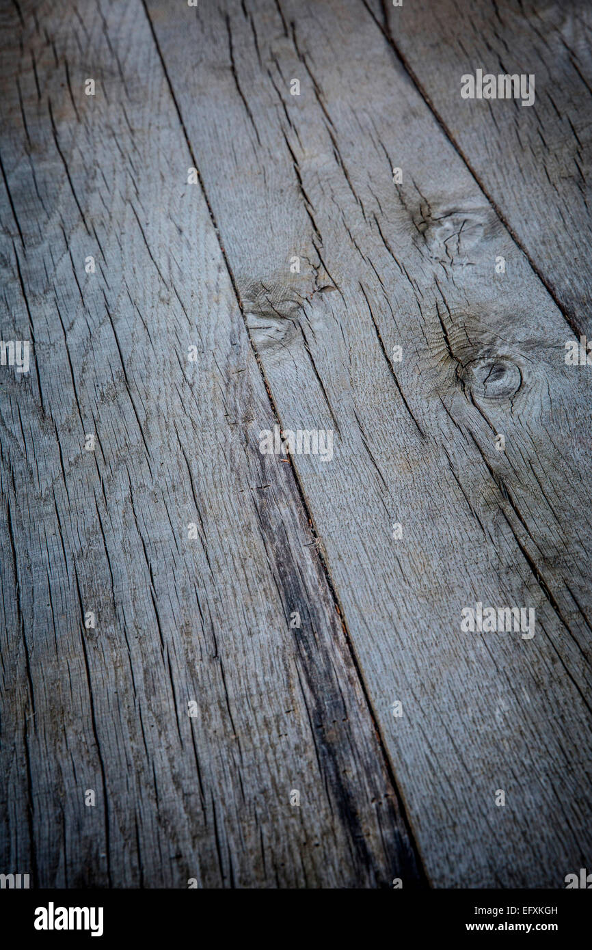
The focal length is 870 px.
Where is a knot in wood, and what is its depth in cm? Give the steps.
Position in the image: (493, 377)
Edges: (463, 376), (523, 380)
Apparent span = √((523 - 463)² + (380 - 376)²) = 60 px
Physical span ≈ 3.0 cm
Depth = focal length × physical span / apparent span = 870 × 3.0 / 60 = 43.5 cm
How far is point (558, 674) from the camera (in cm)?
35.6
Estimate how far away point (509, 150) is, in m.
0.518
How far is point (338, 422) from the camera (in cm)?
42.5
